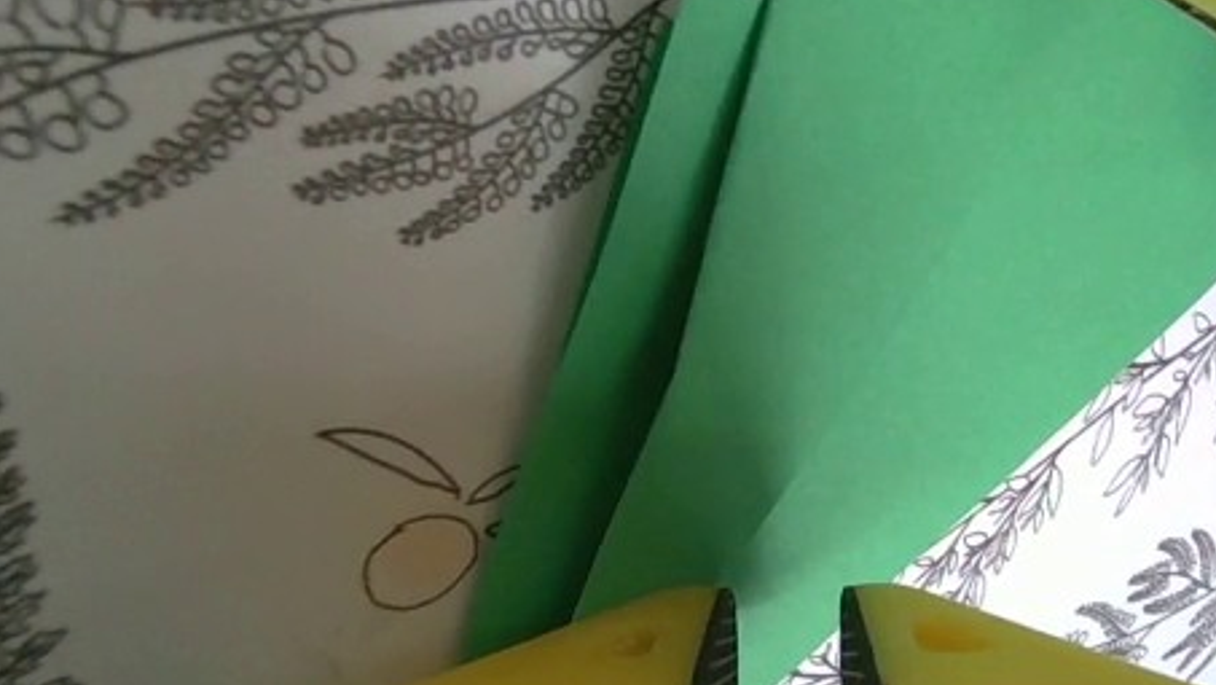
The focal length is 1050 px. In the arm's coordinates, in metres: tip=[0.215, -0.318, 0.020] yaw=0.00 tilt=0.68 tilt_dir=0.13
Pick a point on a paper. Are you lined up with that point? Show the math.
Paper: at (973, 138)
Spot straight below the gripper: (750, 599)
Gap right in the picture ≈ 0.027 m
Gap up in the picture ≈ 0.040 m
Picture right, in the arm's axes = (cos(yaw), sin(yaw)) = (cos(0.00), sin(0.00)) = (1.000, 0.000)
Picture up, in the arm's axes = (-sin(yaw), cos(yaw)) = (0.000, 1.000)
Move = gap right · picture right + gap up · picture up = 0.027 · (1.000, 0.000) + 0.040 · (0.000, 1.000) = (0.027, 0.040) m
New position = tip + move = (0.215, -0.318) + (0.027, 0.040) = (0.242, -0.278) m
Length of the move = √(0.027² + 0.040²) = 0.048 m
Lined up (within 0.02 m)? 0.048 ≥ 0.02, so no
